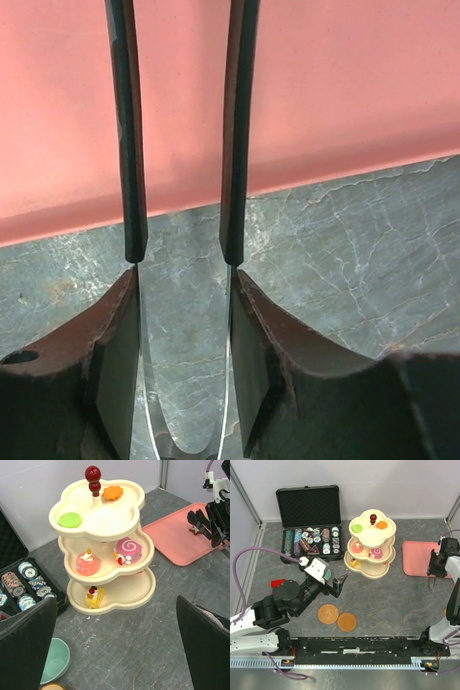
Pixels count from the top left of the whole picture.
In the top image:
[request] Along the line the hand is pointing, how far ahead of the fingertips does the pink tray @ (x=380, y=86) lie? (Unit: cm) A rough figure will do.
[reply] 7 centimeters
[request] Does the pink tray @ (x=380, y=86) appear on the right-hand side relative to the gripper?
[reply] yep
